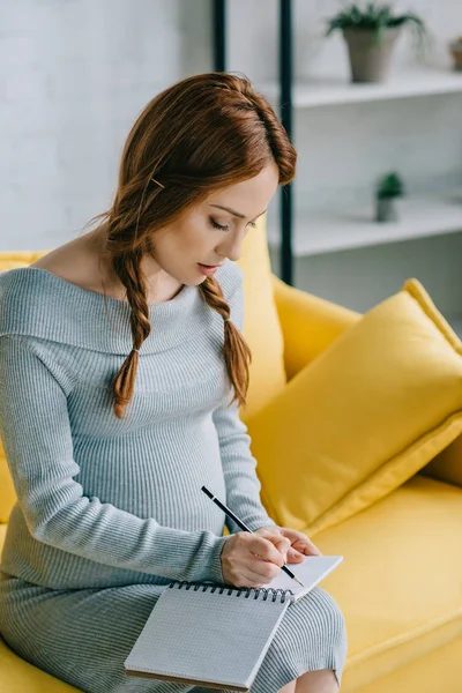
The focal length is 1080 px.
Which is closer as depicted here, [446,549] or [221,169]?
[221,169]

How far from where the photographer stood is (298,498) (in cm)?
183

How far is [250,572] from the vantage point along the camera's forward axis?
1301 mm

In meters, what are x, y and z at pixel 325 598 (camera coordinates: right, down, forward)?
(0.12, 0.31, 1.34)

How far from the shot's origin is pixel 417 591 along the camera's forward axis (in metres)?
1.62

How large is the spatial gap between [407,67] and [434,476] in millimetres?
1826

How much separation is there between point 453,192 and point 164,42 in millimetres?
1169

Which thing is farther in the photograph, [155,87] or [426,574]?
[155,87]

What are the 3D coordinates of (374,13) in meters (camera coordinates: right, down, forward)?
(0.41, -0.94, 3.05)

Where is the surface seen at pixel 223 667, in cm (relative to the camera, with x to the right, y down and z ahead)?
(-1, 35, 118)

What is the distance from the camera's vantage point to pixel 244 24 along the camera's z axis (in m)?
3.11

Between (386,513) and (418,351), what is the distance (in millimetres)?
294

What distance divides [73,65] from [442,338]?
1.41 m

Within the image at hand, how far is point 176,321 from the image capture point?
4.82 feet

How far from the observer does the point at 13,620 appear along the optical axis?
4.64ft

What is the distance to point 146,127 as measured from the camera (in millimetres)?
1319

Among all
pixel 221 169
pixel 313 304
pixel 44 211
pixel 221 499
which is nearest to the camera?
pixel 221 169

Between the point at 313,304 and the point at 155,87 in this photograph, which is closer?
the point at 313,304

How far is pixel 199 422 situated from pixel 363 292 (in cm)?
213

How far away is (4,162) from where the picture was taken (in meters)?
2.83

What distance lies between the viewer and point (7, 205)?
2869 mm

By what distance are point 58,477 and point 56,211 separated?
1753mm

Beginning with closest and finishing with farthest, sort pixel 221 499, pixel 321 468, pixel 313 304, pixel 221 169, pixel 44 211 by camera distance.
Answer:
pixel 221 169
pixel 221 499
pixel 321 468
pixel 313 304
pixel 44 211
